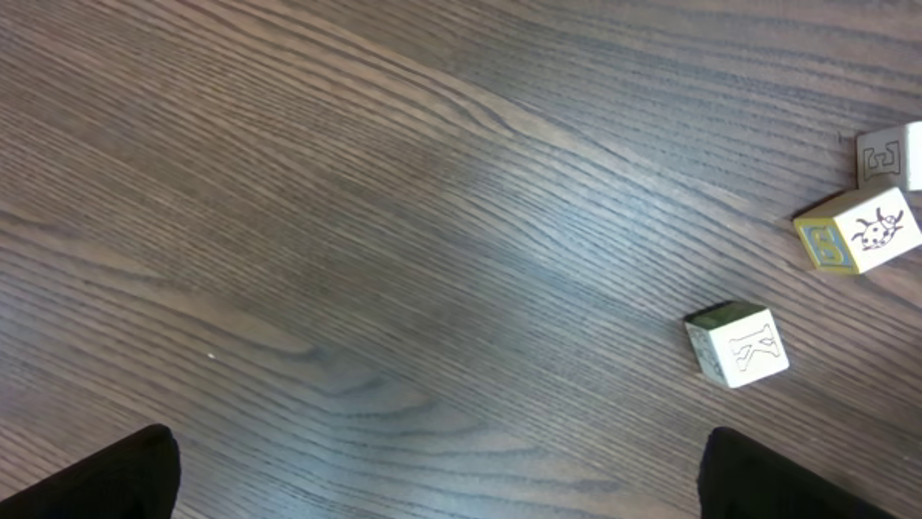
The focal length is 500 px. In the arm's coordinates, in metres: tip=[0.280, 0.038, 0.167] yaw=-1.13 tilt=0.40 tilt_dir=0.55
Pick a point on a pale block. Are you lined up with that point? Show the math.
Pale block: at (888, 147)
Spot straight below the gripper: (445, 322)
Gap right in the picture ≈ 0.207 m
Gap up in the picture ≈ 0.088 m
Picture right, in the arm's axes = (cos(yaw), sin(yaw)) = (cos(-1.13), sin(-1.13)) = (0.427, -0.904)
Picture up, in the arm's axes = (-sin(yaw), cos(yaw)) = (0.904, 0.427)
Move = gap right × picture right + gap up × picture up = 0.207 × (0.427, -0.904) + 0.088 × (0.904, 0.427) = (0.168, -0.150) m
Goal = tip + move = (0.280, 0.038) + (0.168, -0.150) = (0.448, -0.112) m
Length of the move = √(0.168² + (-0.150)²) = 0.225 m
Lined up (within 0.02 m)? 0.225 ≥ 0.02, so no
